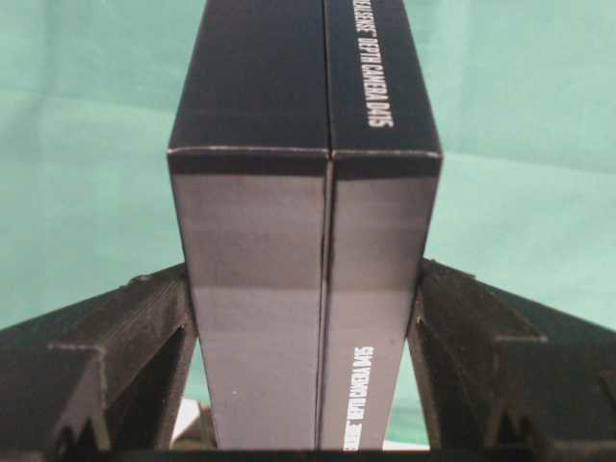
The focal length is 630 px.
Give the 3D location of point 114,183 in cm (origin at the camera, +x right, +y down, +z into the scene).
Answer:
(-12.4, -3.4, 43.9)

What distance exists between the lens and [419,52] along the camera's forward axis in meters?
0.395

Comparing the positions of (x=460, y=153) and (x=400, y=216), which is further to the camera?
(x=460, y=153)

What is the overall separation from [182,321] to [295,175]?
44mm

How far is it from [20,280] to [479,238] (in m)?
0.335

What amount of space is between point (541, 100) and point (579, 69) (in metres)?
0.030

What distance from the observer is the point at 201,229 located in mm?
116

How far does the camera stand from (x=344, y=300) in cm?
13.4

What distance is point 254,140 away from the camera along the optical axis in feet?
0.349

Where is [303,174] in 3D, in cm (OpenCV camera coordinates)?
(0.2, -1.0, 10.7)

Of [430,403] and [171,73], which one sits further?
[171,73]

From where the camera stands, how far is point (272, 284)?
12.9 cm

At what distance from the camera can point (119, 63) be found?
1.367 ft

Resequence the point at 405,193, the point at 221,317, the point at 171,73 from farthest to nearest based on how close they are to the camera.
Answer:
the point at 171,73 → the point at 221,317 → the point at 405,193

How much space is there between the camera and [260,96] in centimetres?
11.6

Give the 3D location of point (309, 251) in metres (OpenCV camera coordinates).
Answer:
(0.003, 0.004, 0.121)

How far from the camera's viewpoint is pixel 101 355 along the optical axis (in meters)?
0.090

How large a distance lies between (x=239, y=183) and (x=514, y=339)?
2.01 inches

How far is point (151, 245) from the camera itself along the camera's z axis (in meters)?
0.449

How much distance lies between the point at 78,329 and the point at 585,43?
15.79 inches

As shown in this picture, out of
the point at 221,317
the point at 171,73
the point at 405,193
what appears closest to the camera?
the point at 405,193

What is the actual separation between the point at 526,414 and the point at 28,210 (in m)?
0.433

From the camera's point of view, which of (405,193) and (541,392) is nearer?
(541,392)
